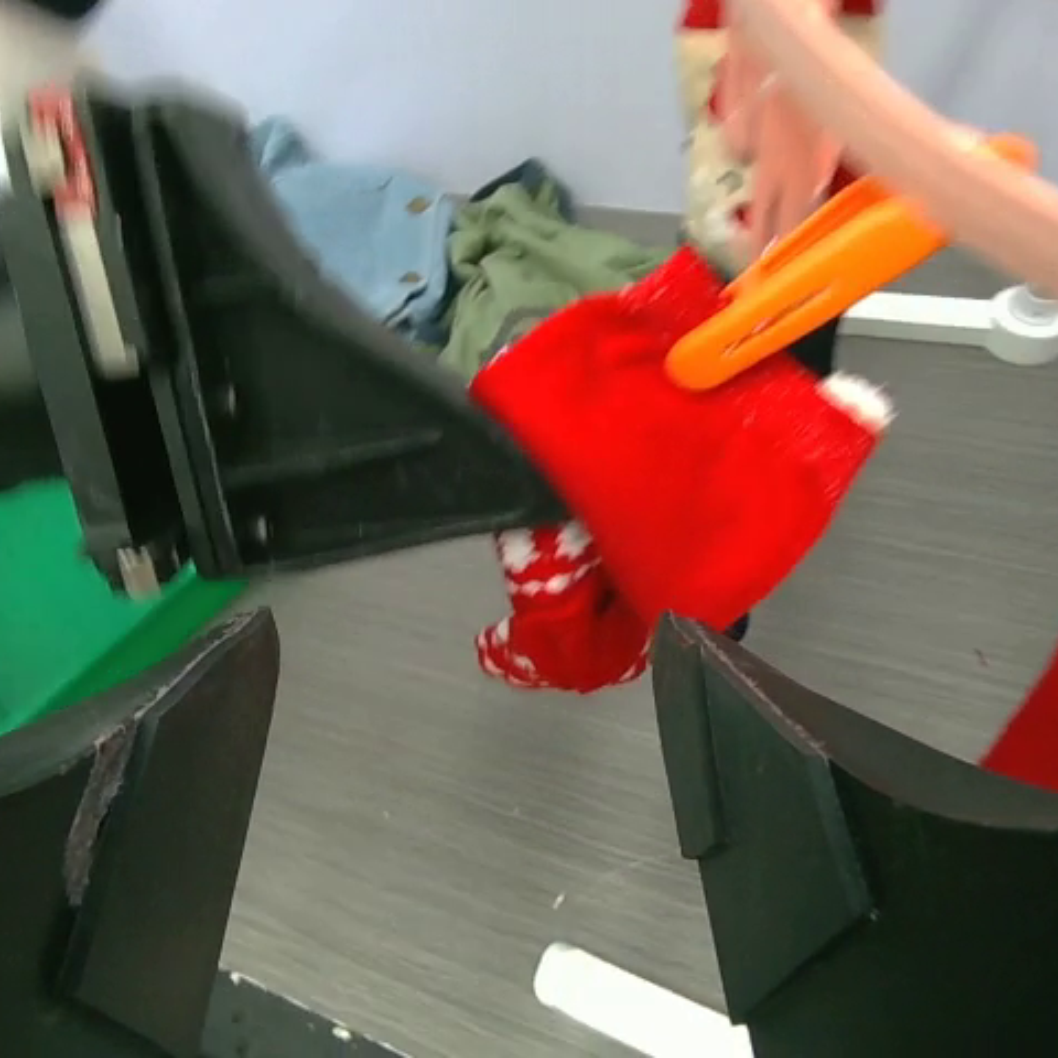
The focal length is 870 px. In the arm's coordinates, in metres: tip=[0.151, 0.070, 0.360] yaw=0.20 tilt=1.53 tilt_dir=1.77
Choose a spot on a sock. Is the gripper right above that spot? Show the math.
Sock: at (697, 474)
Where the gripper would land: (594, 986)
Gap right in the image ≈ 0.048 m
Gap up in the image ≈ 0.049 m
Image right, in the arm's axes = (cos(yaw), sin(yaw)) = (cos(0.20), sin(0.20)) = (0.980, 0.199)
Image up, in the arm's axes = (-sin(yaw), cos(yaw)) = (-0.199, 0.980)
Move = gap right × image right + gap up × image up = 0.048 × (0.980, 0.199) + 0.049 × (-0.199, 0.980) = (0.037, 0.058) m
New position = tip + move = (0.151, 0.070) + (0.037, 0.058) = (0.188, 0.128) m
Length of the move = √(0.037² + 0.058²) = 0.069 m
Lined up (within 0.02 m)? 0.069 ≥ 0.02, so no
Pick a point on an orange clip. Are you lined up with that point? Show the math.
Orange clip: at (810, 278)
Where the gripper would land: (594, 986)
Gap right in the image ≈ 0.073 m
Gap up in the image ≈ 0.071 m
Image right, in the arm's axes = (cos(yaw), sin(yaw)) = (cos(0.20), sin(0.20)) = (0.980, 0.199)
Image up, in the arm's axes = (-sin(yaw), cos(yaw)) = (-0.199, 0.980)
Move = gap right × image right + gap up × image up = 0.073 × (0.980, 0.199) + 0.071 × (-0.199, 0.980) = (0.057, 0.084) m
New position = tip + move = (0.151, 0.070) + (0.057, 0.084) = (0.208, 0.154) m
Length of the move = √(0.057² + 0.084²) = 0.102 m
Lined up (within 0.02 m)? 0.102 ≥ 0.02, so no
